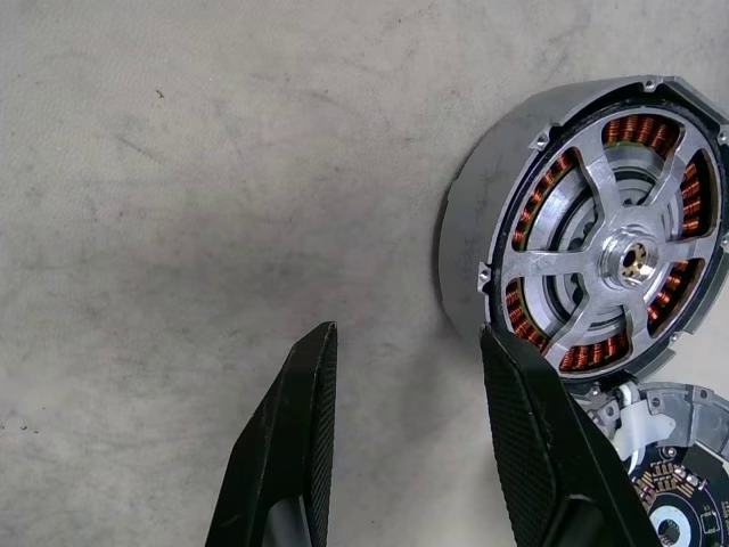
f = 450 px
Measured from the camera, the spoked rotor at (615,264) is one hundred nineteen millimetres away.
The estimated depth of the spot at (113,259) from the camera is ninety-eight millimetres.
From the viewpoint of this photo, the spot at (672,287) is one hundred thirty-seven millimetres away.
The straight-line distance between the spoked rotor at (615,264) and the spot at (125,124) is one hundred twenty-three millimetres.
